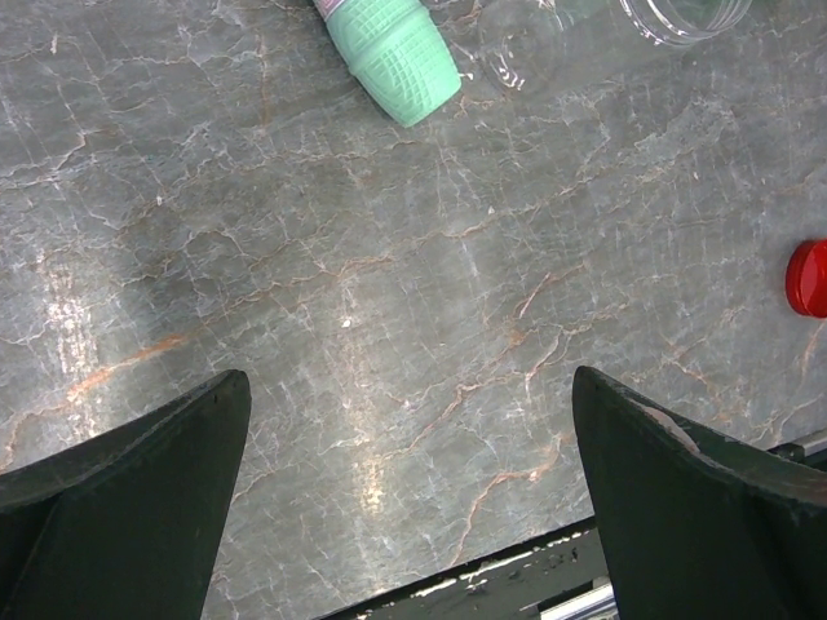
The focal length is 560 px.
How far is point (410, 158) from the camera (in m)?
0.30
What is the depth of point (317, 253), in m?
0.28
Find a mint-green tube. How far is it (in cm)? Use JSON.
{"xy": [385, 35], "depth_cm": 24.3}
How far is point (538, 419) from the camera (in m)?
0.35
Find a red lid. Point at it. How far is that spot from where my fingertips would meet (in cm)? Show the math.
Where the fingertips would meet: at (408, 381), depth ≈ 14.9 cm
Red lid: at (819, 268), depth ≈ 44.4 cm
Ahead = object depth - fingertip depth = 44.4 - 14.9 = 29.5 cm
Right of the fingertips ≈ 32.6 cm
Down from the fingertips ≈ -5.4 cm
Total distance = √(ahead² + right² + down²) = √(29.5² + 32.6² + (-5.4)²) = 44.3 cm
